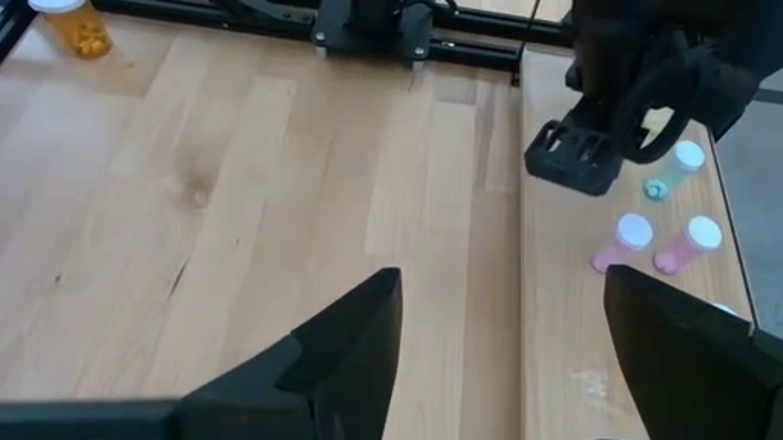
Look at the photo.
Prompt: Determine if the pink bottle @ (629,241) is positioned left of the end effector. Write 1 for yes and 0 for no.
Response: 0

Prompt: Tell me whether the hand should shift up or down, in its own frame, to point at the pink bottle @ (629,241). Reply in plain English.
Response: Go down.

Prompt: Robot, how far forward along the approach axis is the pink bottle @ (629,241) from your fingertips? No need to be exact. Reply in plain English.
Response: 23 cm from the fingertips.

